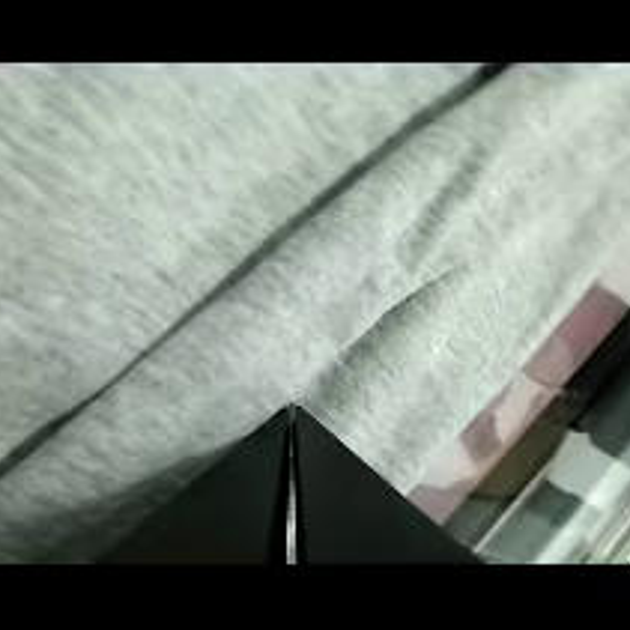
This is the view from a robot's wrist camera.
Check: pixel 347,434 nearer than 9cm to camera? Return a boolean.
false
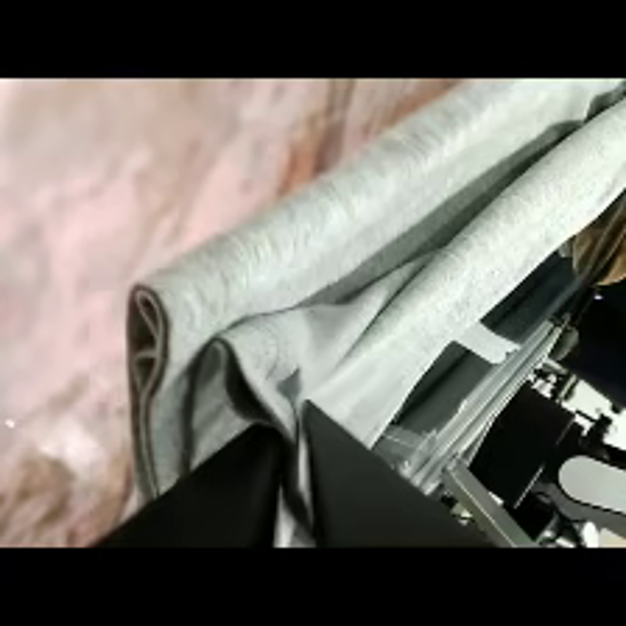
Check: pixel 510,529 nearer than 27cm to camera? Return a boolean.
false
